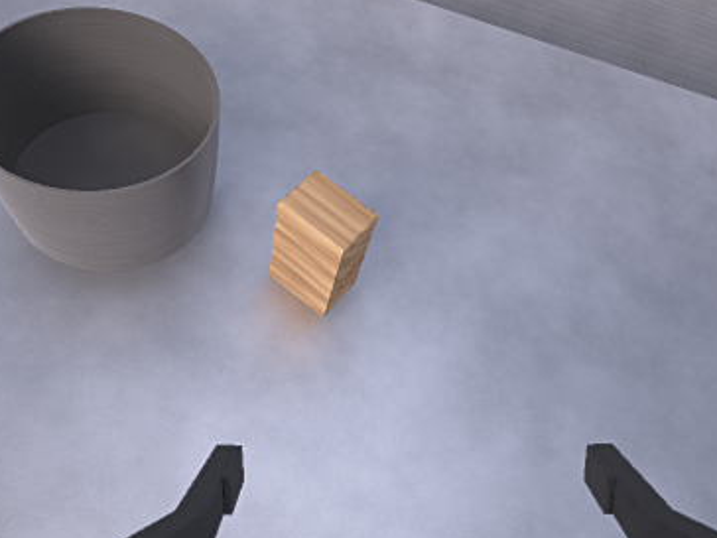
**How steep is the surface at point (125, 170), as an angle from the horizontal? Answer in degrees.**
0

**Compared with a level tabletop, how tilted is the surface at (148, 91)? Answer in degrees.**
85

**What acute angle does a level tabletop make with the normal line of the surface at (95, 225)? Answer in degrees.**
3

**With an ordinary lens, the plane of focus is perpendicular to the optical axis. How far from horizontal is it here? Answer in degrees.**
33

